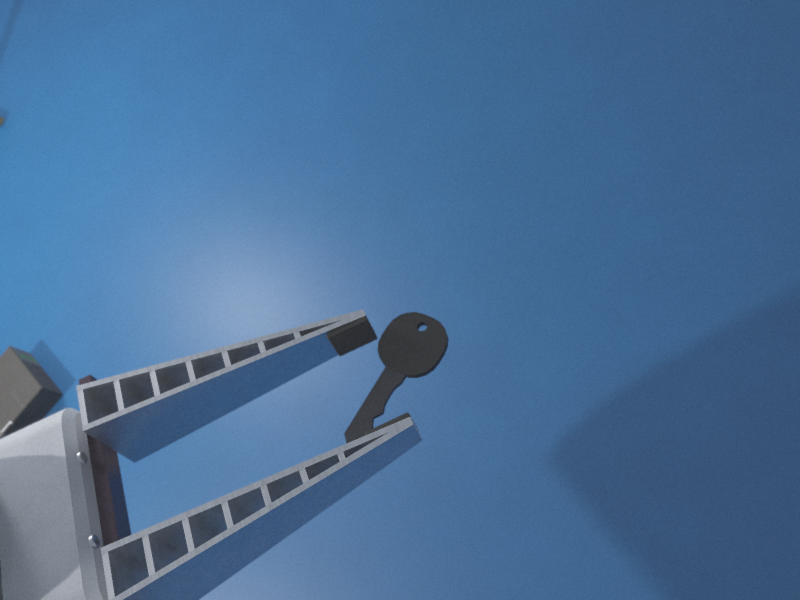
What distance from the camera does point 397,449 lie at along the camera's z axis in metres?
0.27

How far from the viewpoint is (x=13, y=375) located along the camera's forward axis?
0.72 m

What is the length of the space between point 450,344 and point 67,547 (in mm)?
382

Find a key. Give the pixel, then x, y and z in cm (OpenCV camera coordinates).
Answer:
(400,363), at (0.0, 2.4, 28.4)

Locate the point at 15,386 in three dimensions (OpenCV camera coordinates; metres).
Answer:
(-0.369, 0.083, 0.716)

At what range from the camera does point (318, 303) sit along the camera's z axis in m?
0.66

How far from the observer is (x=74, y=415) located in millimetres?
294

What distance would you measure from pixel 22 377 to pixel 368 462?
0.57 meters

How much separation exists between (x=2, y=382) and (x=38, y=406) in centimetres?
4.6

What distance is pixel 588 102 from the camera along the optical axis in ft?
2.10

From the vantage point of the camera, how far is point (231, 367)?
0.29 meters

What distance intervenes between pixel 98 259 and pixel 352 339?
0.57 m

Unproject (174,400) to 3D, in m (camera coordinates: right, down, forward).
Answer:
(-0.087, 0.039, 0.287)

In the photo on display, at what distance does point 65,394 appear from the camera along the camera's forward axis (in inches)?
28.67

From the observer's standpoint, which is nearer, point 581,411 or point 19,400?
point 581,411

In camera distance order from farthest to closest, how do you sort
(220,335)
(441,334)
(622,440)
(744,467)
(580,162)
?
(220,335)
(580,162)
(622,440)
(744,467)
(441,334)

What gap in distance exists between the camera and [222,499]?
25.8 cm

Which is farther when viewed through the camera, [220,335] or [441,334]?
[220,335]
